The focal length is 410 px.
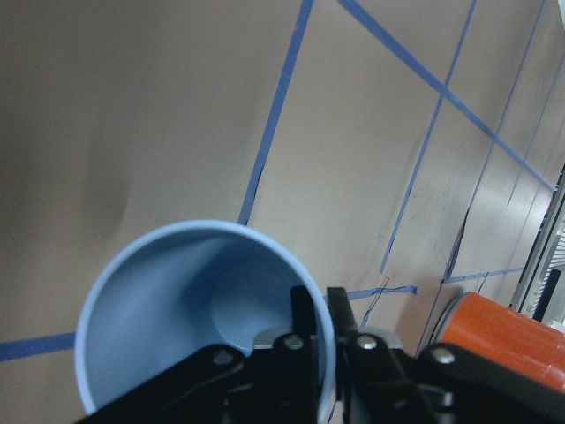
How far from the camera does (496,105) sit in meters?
0.586

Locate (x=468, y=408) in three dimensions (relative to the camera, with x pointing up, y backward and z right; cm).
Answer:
(-4.5, -9.4, 4.1)

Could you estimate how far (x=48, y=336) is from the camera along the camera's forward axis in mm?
211

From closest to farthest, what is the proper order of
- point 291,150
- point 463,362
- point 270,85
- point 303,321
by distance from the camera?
1. point 463,362
2. point 303,321
3. point 270,85
4. point 291,150

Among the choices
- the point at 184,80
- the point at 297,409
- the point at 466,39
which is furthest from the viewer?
the point at 466,39

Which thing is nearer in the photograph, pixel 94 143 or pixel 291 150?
pixel 94 143

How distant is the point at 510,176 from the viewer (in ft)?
2.507

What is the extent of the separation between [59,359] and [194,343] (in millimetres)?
86

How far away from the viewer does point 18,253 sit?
18.7cm

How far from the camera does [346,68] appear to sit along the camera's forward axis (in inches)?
12.42

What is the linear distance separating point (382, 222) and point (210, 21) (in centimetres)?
28.9

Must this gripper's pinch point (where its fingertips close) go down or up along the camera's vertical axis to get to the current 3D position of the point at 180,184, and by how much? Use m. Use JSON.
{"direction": "up", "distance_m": 0.054}

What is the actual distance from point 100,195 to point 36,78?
0.061 meters

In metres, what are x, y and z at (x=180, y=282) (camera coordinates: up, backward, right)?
(-0.031, -0.177, -0.047)

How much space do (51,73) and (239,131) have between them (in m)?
0.110

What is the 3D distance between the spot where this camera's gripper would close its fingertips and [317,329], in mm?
26

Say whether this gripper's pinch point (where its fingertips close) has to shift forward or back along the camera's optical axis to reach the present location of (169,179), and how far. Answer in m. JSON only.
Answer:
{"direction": "forward", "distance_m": 0.074}

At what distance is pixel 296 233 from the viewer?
33.7 centimetres

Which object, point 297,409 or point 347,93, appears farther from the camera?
point 347,93

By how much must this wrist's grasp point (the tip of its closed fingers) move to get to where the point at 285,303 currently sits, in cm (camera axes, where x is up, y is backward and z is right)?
(-0.6, -4.1, -1.3)

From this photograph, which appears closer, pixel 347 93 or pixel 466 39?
pixel 347 93

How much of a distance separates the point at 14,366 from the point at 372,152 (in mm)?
309

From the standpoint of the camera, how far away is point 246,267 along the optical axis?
198mm

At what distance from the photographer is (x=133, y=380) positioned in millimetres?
154

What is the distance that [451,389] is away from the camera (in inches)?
3.84

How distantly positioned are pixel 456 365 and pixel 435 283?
579 millimetres

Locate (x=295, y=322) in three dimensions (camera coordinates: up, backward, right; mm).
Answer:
(-34, -127, 2)
